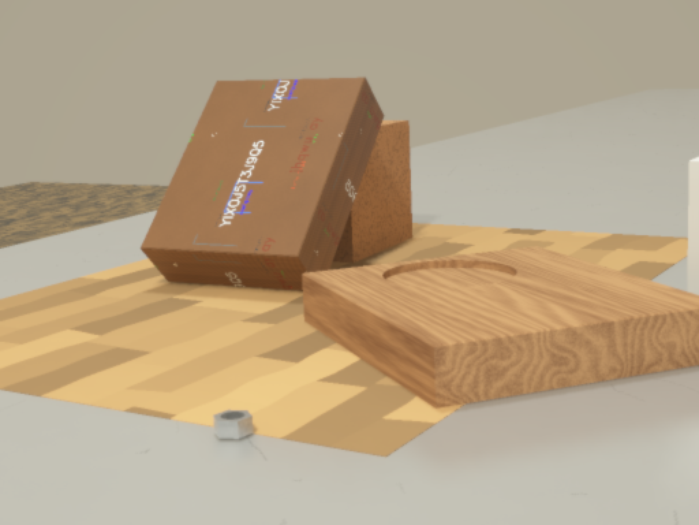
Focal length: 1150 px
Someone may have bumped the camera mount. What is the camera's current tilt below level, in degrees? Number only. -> 11
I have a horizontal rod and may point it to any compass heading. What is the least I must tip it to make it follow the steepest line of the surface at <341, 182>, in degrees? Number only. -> 90
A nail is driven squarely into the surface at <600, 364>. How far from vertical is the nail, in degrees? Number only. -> 90
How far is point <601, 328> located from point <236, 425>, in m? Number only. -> 0.114
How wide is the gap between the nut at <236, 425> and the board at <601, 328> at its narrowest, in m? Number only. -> 0.053
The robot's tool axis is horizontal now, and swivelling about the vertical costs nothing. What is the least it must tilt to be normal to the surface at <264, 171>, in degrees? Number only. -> 45
